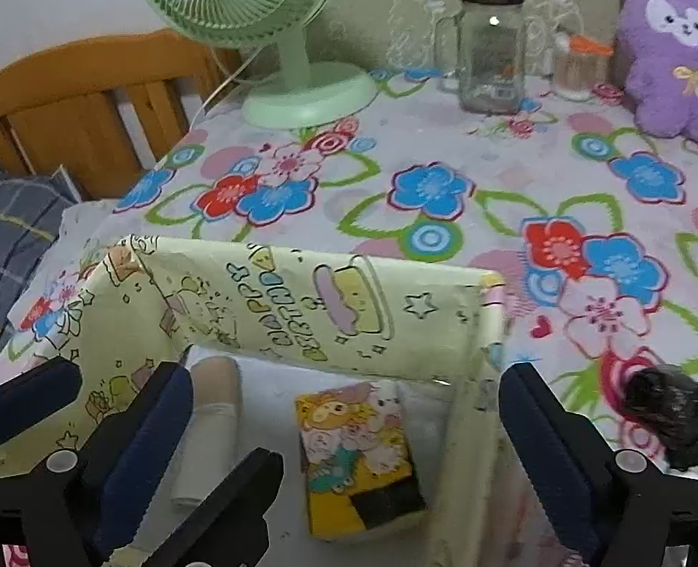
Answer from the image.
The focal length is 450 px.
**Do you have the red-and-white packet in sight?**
nope

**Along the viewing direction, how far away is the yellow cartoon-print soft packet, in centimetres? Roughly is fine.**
19

